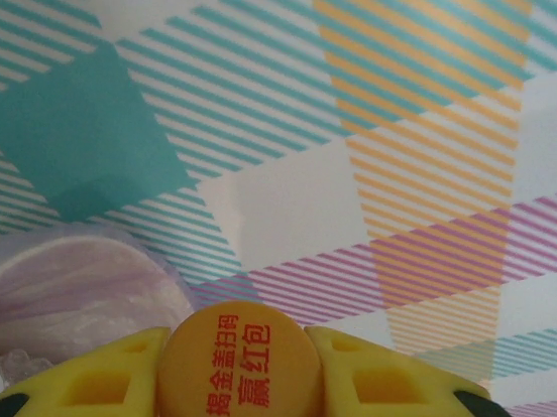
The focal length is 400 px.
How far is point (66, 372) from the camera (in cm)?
6.9
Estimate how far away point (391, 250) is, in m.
0.271
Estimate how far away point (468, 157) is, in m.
0.220
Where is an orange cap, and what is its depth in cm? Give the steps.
Location: (239, 371)
Endpoints: (158, 371), (321, 371)
Span in the image = 321 − 158 = 163 px
Actual span ≈ 2.9 cm
Depth = focal length × actual span ÷ span in the image = 400 × 2.9 ÷ 163 = 7.1 cm
